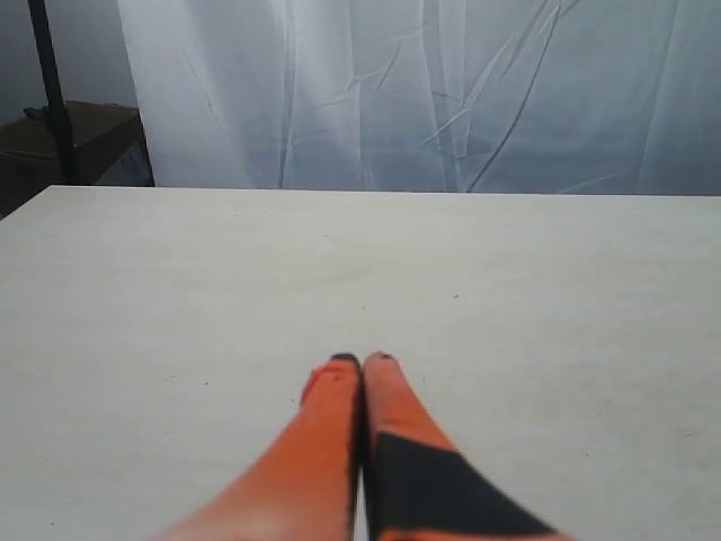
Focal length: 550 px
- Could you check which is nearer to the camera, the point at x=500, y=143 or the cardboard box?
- The point at x=500, y=143
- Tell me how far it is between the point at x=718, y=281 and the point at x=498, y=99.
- 35.1 centimeters
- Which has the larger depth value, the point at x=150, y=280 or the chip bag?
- I can't tell, because I don't see any chip bag.
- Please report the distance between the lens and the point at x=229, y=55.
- 73.1 centimeters
